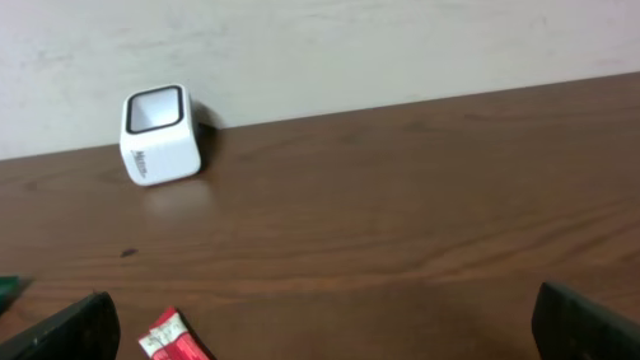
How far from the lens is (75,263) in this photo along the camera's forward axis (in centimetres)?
40.2

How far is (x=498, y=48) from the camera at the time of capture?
0.56m

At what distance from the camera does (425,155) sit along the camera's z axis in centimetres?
47.2

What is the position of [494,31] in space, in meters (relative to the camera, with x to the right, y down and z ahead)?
(0.232, -0.198, 0.545)

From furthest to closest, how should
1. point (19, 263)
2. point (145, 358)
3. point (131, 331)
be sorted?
point (19, 263), point (131, 331), point (145, 358)

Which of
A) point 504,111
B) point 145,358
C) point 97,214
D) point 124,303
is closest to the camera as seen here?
point 145,358

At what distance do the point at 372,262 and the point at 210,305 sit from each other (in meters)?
0.13

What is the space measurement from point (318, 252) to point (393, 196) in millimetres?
103

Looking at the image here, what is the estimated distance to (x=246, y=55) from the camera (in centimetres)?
57.2

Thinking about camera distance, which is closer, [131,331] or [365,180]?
[131,331]

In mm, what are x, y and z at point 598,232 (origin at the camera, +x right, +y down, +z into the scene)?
(224, 42, 330)

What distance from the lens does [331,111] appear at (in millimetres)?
614

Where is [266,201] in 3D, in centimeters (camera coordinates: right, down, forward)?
(-5.7, 2.3, 44.3)

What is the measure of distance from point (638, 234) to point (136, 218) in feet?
1.54

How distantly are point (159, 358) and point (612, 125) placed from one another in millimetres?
510

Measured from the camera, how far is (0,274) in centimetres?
40.7

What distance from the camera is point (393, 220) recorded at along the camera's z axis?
0.38 metres

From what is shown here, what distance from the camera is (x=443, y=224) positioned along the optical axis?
367 millimetres

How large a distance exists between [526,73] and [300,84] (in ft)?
1.04

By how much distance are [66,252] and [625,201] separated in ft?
1.74

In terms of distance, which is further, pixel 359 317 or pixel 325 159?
pixel 325 159

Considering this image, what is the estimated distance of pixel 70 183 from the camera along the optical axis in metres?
0.56

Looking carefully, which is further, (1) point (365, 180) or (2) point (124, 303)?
(1) point (365, 180)
